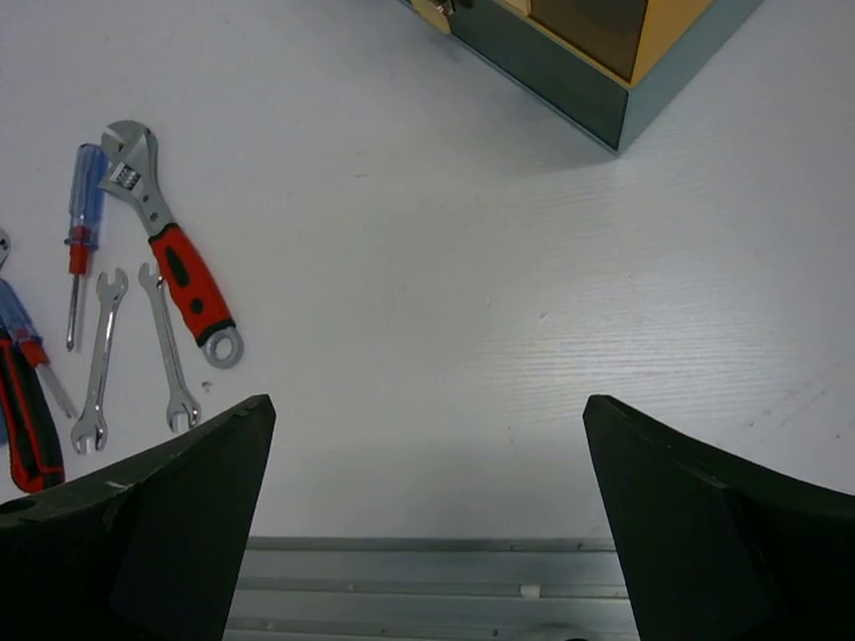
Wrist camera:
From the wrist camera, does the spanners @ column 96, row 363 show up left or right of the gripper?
left
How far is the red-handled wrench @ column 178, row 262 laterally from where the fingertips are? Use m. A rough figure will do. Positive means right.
-0.20
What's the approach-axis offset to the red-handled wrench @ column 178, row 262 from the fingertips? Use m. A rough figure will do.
0.24
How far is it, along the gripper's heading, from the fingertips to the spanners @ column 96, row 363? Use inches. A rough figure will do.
7
